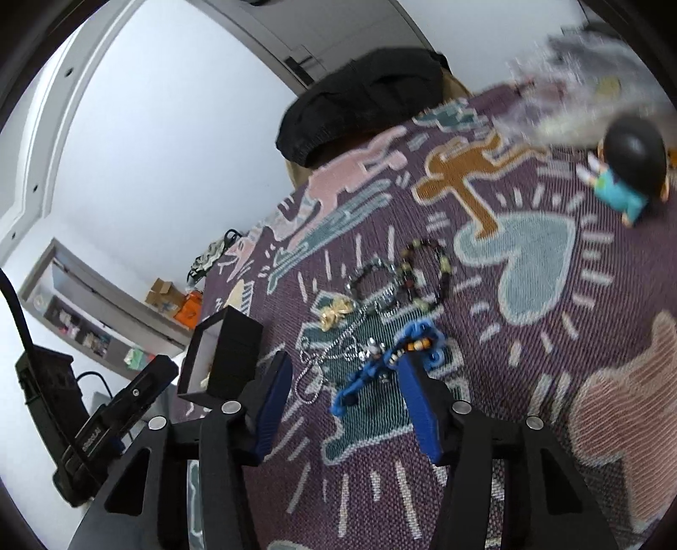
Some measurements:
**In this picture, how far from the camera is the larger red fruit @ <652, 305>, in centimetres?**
There isn't a larger red fruit in this view.

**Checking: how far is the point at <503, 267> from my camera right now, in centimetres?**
17.5 cm.

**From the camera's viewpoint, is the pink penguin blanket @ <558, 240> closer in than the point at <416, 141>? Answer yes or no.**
I don't see a pink penguin blanket.

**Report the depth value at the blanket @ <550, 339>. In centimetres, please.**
12.6 cm.

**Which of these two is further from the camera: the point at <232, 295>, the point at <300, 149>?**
The point at <300, 149>.

